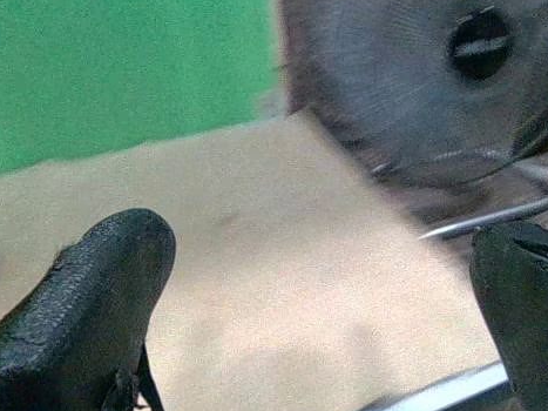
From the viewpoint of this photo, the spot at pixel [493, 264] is 0.092 meters away.
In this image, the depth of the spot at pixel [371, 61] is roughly 0.630 meters.
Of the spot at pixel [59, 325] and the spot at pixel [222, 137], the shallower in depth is the spot at pixel [59, 325].
